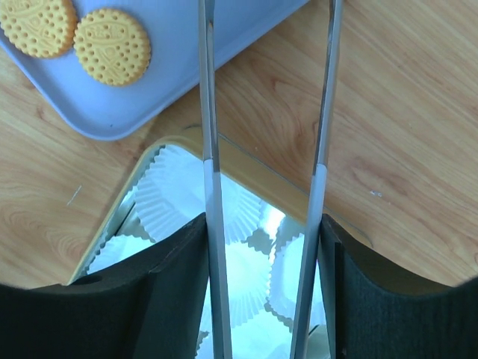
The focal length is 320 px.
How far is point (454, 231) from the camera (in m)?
0.250
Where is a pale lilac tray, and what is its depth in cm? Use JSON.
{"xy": [103, 110], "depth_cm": 22.9}
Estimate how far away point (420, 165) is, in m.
0.235
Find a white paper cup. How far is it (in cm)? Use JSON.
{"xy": [286, 265], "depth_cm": 24.0}
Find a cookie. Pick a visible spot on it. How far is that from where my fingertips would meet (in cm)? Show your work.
Where the fingertips would meet: pixel (265, 220), depth ≈ 14.9 cm
Cookie: pixel (112, 46), depth ≈ 20.8 cm
Ahead = object depth − fingertip depth = 20.8 − 14.9 = 5.9 cm
Right of the fingertips ≈ -10.2 cm
Down from the fingertips ≈ -10.5 cm
Total distance = √(ahead² + right² + down²) = √(5.9² + (-10.2)² + (-10.5)²) = 15.8 cm
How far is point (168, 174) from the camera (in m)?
0.230
